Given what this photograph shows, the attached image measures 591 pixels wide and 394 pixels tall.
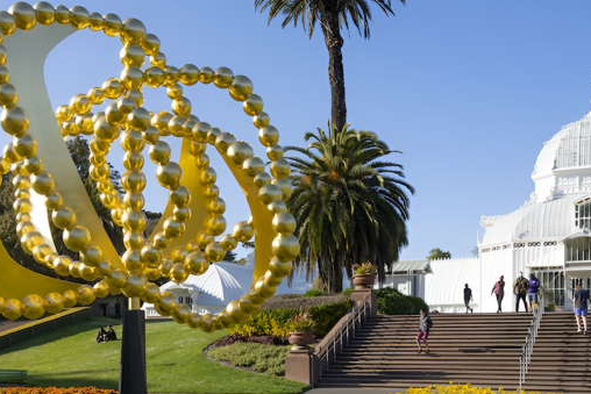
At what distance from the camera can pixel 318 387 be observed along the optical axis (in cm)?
2440

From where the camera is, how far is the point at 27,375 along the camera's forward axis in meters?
26.8

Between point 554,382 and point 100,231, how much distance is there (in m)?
20.1

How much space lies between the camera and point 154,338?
117ft

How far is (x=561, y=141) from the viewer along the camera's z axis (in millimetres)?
57523

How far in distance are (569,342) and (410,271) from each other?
32.0 m

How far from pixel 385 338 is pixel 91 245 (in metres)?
23.8

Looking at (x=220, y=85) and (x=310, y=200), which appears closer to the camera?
(x=220, y=85)

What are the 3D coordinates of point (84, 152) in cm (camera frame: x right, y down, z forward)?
(-1953, -408, 6744)

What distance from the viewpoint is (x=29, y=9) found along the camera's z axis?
6059mm

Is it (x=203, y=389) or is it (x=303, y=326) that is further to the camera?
(x=303, y=326)

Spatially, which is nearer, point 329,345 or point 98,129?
point 98,129

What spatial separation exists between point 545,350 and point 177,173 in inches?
881

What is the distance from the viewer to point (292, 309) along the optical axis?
101 feet

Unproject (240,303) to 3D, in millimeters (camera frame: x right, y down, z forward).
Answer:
(-529, 1017, 6958)

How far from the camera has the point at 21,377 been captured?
26.0 m

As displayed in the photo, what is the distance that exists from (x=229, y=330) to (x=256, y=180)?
85.7 feet

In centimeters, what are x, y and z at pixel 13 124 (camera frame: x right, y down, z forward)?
(-222, -57, 572)

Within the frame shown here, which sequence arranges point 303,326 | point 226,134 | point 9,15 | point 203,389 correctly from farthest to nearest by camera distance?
point 303,326
point 203,389
point 226,134
point 9,15

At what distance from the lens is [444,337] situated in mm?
28272

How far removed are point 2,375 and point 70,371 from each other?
2960mm

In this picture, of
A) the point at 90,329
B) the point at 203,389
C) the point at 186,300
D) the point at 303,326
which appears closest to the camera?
the point at 203,389

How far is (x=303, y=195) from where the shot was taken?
33975mm
